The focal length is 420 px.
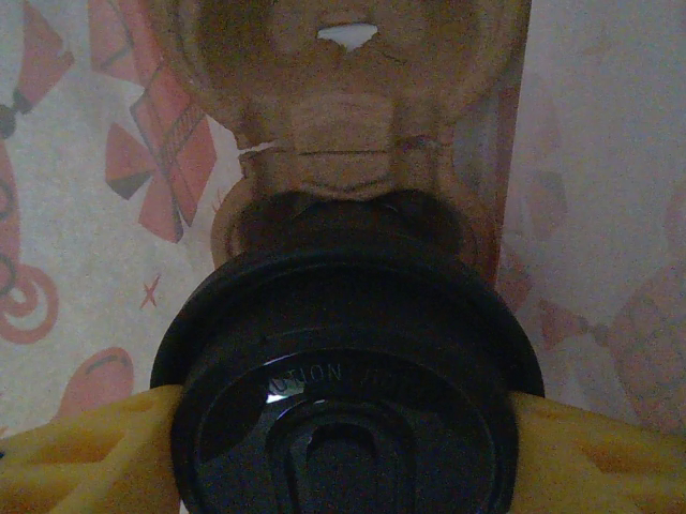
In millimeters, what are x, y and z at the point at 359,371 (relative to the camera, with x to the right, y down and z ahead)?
(3, 19, 70)

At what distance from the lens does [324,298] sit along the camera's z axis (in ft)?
0.24

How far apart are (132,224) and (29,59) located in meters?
0.04

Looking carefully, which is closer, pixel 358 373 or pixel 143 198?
pixel 358 373

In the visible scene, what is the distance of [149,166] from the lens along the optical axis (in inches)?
4.75

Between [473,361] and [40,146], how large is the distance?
9.5 centimetres

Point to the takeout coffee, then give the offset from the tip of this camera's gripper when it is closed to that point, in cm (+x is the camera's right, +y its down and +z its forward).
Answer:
[348, 375], offset (0.0, -1.4, -2.4)

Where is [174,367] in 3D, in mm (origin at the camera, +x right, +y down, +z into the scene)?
(-34, 23, 86)

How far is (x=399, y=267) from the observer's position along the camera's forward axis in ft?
0.26

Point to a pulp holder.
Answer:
(343, 107)

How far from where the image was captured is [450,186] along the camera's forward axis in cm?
12.4

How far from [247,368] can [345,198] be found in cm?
6.6

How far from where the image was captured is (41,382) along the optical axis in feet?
0.29

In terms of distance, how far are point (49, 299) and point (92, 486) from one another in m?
0.05

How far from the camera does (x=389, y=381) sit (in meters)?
0.07

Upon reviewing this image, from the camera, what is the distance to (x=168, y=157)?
5.02 inches

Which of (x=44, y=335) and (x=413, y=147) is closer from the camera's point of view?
(x=44, y=335)

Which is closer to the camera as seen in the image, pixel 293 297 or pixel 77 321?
pixel 293 297

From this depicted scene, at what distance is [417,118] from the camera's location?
0.12m
